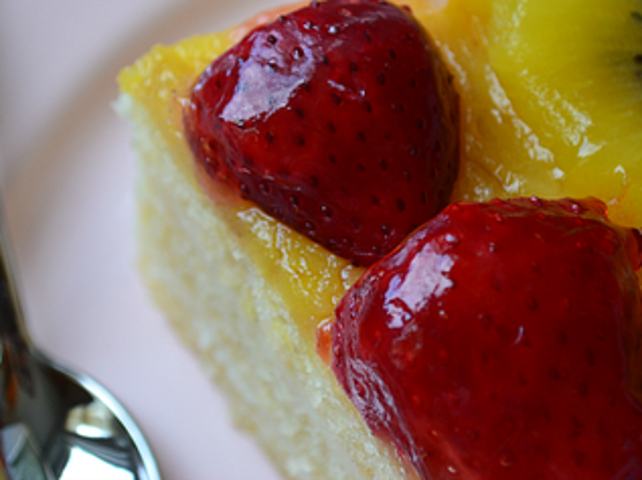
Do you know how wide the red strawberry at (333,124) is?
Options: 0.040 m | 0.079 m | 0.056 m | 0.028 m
0.028 m
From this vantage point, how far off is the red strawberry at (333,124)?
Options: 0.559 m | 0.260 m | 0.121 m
0.121 m
